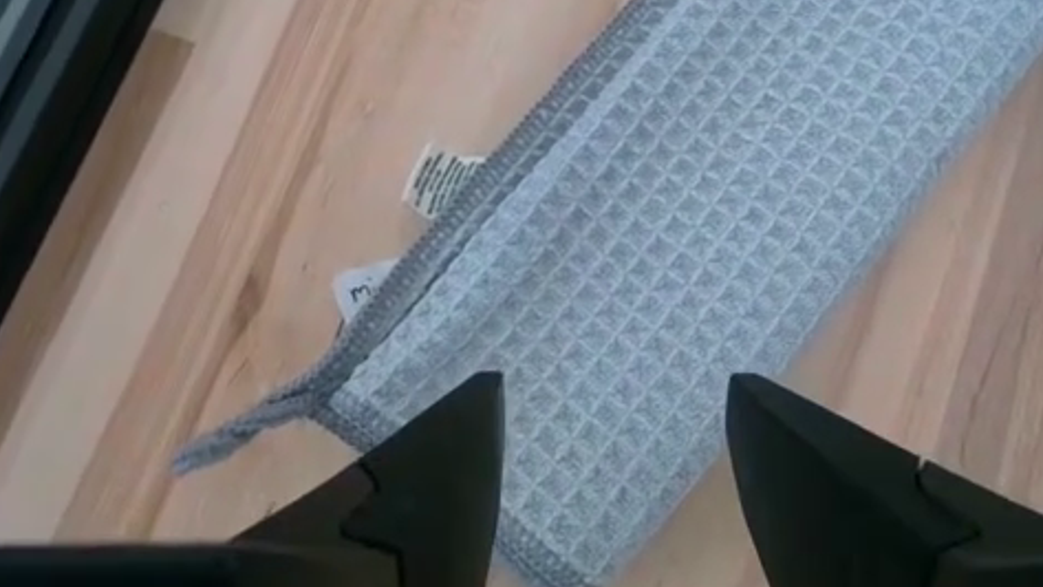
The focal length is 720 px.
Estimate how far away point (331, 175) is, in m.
0.20
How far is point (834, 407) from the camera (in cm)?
17.6
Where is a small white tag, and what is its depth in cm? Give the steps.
Pixel: (444, 171)
Edge pixels: (413, 209), (453, 156)
Apparent size = sqrt((453 - 413)**2 + (209 - 156)**2) = 66 px
Real size ~ 1.8 cm
Depth = focal length * real size / apparent size = 720 * 1.8 / 66 = 19.6 cm
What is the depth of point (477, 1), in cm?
20.2
